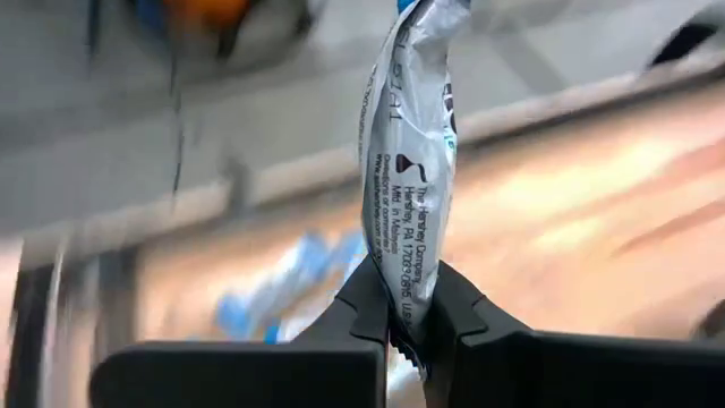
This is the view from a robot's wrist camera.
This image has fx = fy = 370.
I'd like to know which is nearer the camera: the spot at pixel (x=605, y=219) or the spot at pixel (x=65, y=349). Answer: The spot at pixel (x=65, y=349), by the look of it.
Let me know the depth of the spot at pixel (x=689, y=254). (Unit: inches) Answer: Around 12.5 inches.
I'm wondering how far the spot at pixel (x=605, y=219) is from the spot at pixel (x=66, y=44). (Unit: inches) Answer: About 93.9 inches apart.
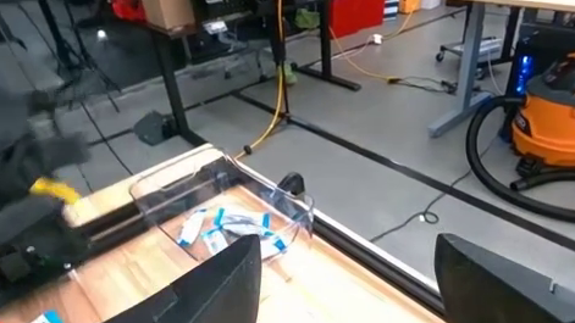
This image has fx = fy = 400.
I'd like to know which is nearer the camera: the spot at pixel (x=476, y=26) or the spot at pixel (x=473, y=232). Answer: The spot at pixel (x=473, y=232), by the look of it.
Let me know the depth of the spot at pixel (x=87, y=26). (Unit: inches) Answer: Around 139.9 inches.
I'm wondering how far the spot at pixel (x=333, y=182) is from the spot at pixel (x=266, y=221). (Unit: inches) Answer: About 65.0 inches apart.
